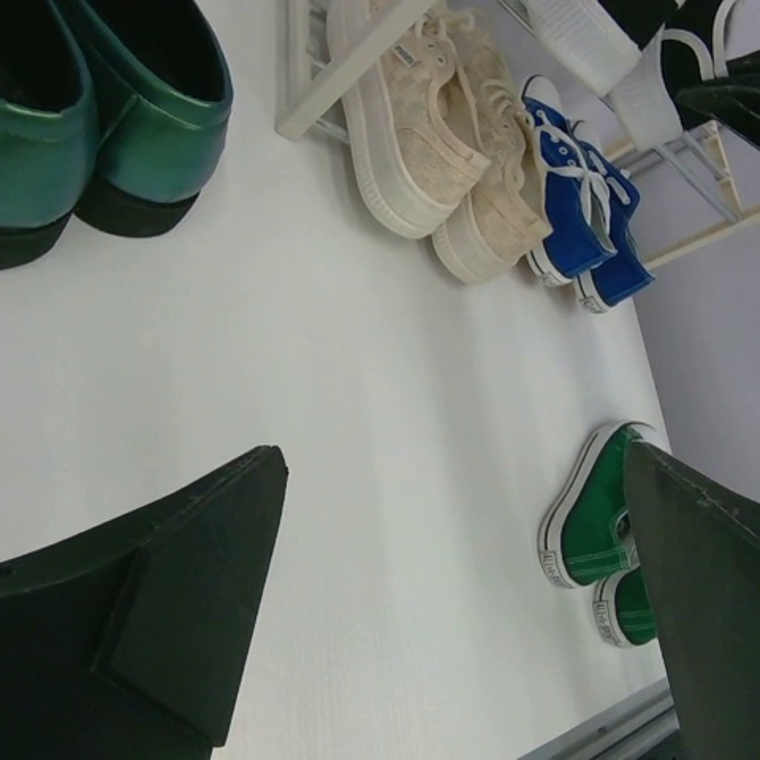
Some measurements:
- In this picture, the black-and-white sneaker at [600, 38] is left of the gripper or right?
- right
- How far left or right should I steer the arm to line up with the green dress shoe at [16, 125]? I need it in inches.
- 6.7 inches to the left
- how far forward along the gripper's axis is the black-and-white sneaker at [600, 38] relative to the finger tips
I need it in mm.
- about 315 millimetres
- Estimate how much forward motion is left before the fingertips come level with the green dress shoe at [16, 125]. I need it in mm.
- about 147 millimetres
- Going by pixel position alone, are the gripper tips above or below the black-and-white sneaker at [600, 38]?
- below
